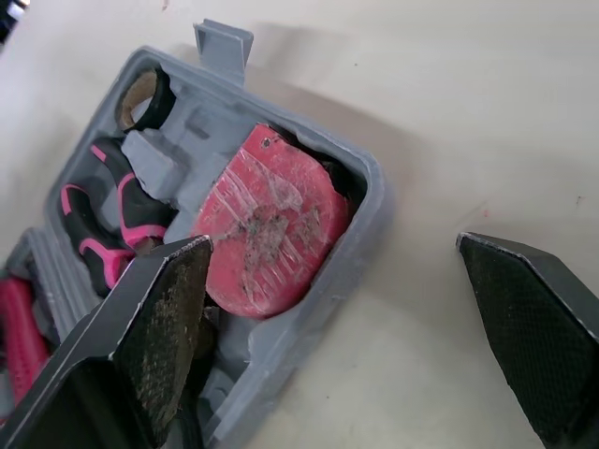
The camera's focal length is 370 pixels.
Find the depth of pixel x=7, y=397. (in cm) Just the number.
18.7

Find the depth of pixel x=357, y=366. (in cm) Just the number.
10.5

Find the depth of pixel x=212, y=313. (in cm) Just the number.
13.0

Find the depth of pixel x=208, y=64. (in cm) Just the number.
15.4

